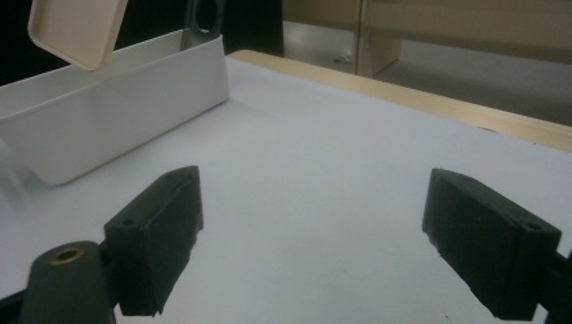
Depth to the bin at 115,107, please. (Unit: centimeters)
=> 33.3
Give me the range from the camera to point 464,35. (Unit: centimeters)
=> 141.3
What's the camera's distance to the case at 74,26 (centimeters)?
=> 28.2
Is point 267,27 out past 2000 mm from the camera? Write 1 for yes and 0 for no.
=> 0
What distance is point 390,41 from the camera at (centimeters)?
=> 202.1
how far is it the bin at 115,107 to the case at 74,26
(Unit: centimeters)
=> 8.6
